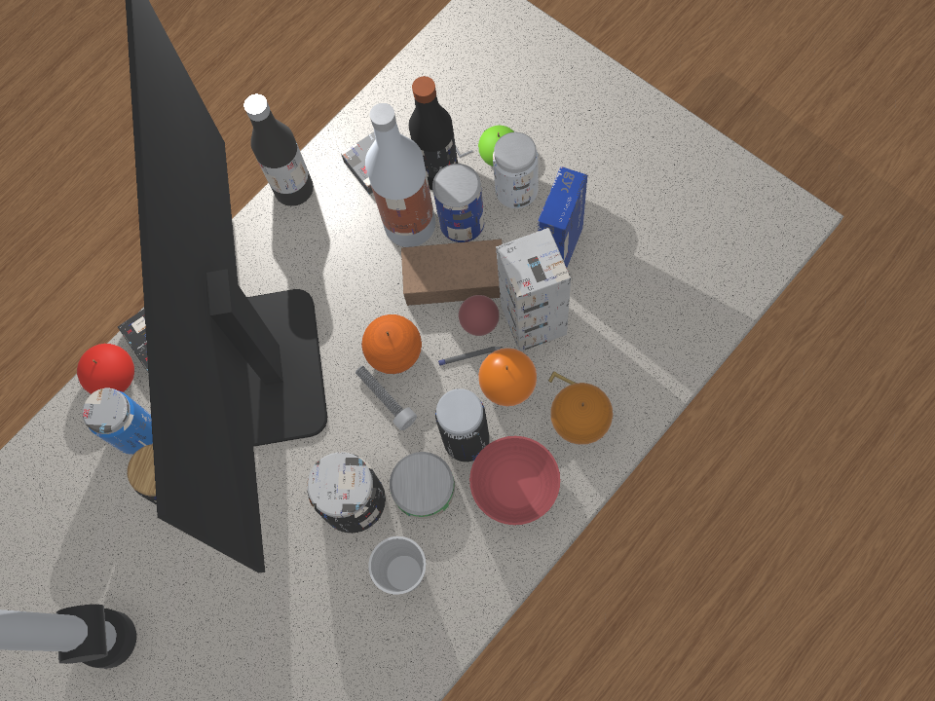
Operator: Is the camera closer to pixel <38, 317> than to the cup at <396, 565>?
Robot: No
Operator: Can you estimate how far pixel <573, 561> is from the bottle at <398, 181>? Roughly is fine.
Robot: 101 centimetres
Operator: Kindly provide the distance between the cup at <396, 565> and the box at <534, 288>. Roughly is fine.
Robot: 41 centimetres
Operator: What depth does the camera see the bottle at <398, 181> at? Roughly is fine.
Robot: 139 centimetres
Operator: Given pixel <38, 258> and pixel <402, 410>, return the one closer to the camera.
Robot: Pixel <402, 410>
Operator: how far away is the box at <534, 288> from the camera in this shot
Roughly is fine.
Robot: 132 centimetres
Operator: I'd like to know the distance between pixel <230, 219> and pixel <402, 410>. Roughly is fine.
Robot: 35 centimetres
